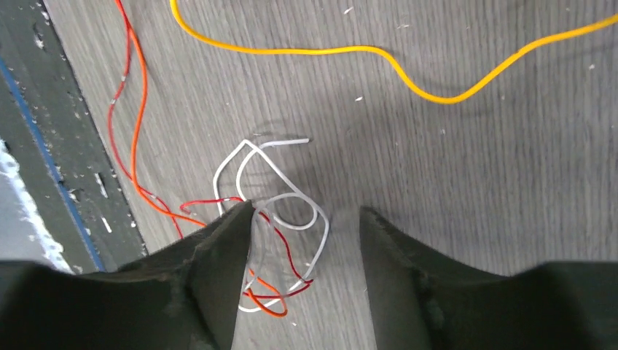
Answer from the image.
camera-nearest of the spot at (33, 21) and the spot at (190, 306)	spot at (190, 306)
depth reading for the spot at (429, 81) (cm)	12.3
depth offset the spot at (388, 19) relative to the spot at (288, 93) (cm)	-2.6
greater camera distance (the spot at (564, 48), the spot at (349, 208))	spot at (349, 208)
